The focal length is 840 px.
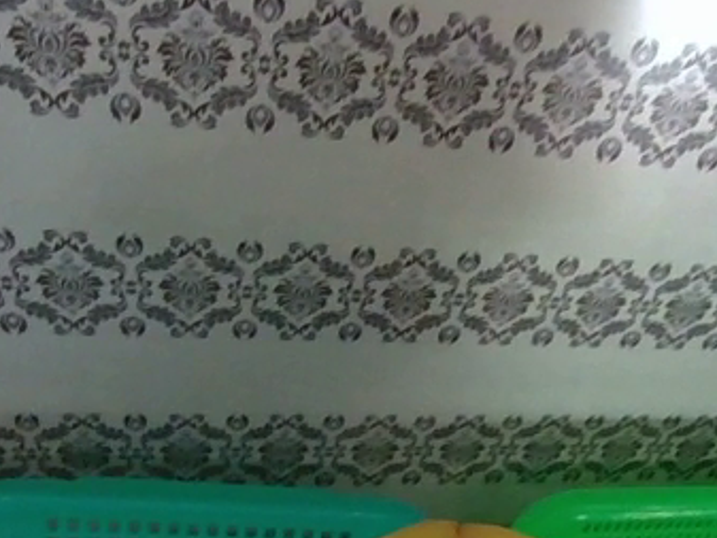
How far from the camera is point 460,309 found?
0.487 m

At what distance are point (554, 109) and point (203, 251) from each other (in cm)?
19.4

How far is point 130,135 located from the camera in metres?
0.399

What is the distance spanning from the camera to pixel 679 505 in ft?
1.698

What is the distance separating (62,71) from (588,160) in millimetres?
255

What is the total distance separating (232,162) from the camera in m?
0.413

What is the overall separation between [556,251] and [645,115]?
9.2 cm

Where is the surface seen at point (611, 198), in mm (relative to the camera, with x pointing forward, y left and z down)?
(446, -139, -38)

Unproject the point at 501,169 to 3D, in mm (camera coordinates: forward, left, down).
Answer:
(428, -74, -52)

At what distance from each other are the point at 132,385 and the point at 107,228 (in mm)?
112

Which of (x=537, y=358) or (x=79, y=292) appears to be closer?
(x=79, y=292)

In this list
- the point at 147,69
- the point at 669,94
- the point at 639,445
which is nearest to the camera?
the point at 147,69

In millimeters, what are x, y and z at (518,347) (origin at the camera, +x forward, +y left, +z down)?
(511, -99, 49)

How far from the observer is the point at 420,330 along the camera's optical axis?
0.495 meters

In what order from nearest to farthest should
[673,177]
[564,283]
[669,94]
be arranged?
[669,94], [673,177], [564,283]

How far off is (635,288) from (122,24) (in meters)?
0.315

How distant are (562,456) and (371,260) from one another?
23.2cm

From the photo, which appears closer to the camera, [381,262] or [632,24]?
[632,24]

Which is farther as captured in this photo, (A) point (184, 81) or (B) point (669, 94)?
(B) point (669, 94)

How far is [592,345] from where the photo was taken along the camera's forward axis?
20.39 inches

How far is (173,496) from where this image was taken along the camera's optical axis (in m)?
0.472

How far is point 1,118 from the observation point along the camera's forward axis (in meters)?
0.389

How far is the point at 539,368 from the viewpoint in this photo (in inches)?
20.69
